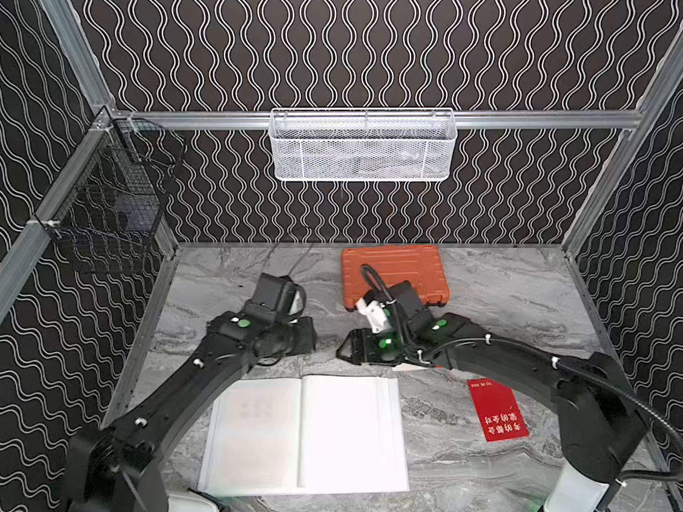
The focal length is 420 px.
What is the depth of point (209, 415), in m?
0.910
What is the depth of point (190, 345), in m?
1.025
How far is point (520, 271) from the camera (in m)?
1.180
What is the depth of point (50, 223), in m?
0.718
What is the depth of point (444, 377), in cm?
97.0
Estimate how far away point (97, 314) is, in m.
0.921
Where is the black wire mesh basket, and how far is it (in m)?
(122, 188), 1.051 m
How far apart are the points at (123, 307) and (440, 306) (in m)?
0.795
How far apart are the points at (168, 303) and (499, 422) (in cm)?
86.1
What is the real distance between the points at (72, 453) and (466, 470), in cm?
69.2
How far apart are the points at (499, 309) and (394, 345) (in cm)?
47.3
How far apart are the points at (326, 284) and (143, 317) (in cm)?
50.2
